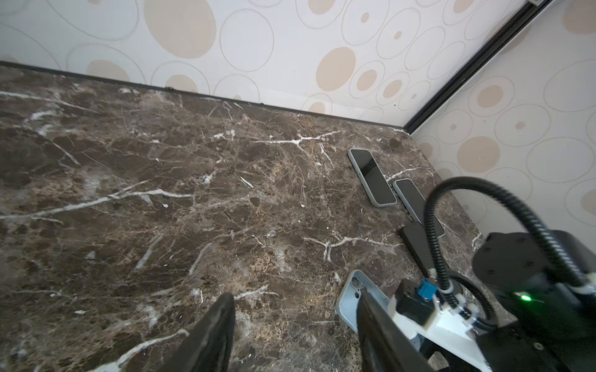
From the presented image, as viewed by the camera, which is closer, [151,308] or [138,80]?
[151,308]

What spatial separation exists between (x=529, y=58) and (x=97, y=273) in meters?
0.957

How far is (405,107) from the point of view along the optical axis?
708mm

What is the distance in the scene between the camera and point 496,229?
0.607 m

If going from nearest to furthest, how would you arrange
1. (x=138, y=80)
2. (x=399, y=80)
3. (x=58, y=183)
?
(x=58, y=183) < (x=138, y=80) < (x=399, y=80)

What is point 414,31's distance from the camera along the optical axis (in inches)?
19.38

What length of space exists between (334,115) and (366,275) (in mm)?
441

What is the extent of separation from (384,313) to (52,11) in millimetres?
498

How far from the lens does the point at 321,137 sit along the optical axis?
0.502 m

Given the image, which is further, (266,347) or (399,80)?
(399,80)

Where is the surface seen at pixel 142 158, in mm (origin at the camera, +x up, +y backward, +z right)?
(36, -294, -215)

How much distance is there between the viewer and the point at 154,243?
246 millimetres

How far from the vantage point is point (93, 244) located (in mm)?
222

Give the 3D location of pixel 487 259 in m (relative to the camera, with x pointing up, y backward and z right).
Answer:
(-0.065, -0.198, 0.183)

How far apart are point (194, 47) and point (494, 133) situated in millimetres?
798

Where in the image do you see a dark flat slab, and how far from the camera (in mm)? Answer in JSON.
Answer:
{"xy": [416, 245], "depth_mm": 420}

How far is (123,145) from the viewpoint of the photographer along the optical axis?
0.291 meters

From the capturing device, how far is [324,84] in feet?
1.747
